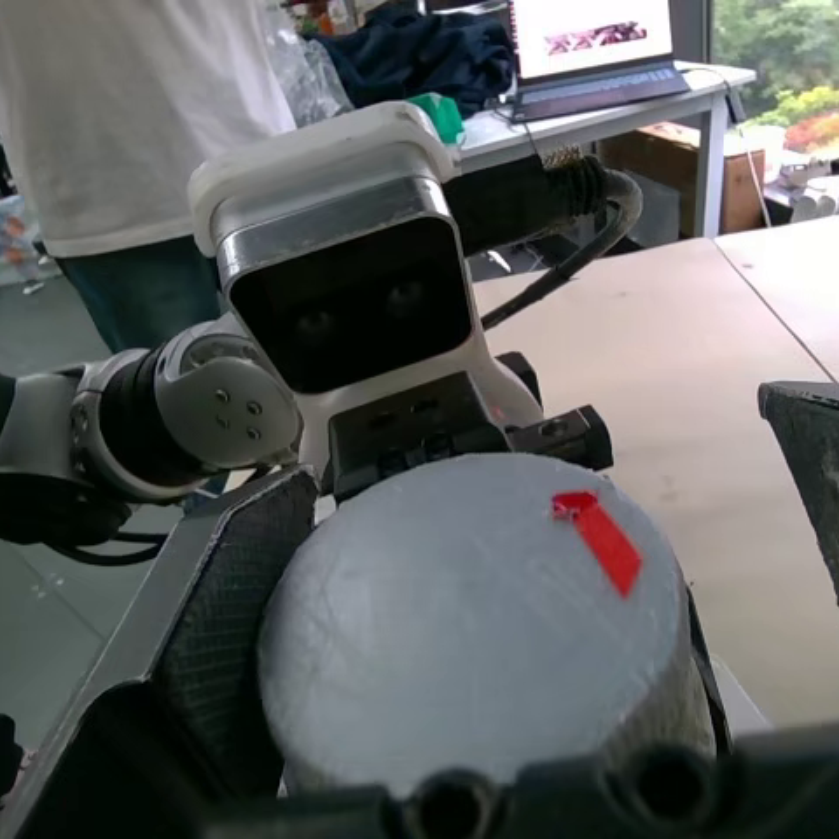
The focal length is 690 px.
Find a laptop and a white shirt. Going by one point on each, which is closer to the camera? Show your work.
Laptop: pixel (574, 53), depth ≈ 136.2 cm
White shirt: pixel (114, 95), depth ≈ 88.3 cm
Compare the depths: 88.3 < 136.2
Closer to the camera: white shirt
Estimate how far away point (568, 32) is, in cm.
133.9
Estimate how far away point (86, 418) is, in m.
0.276
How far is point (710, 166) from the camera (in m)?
1.311
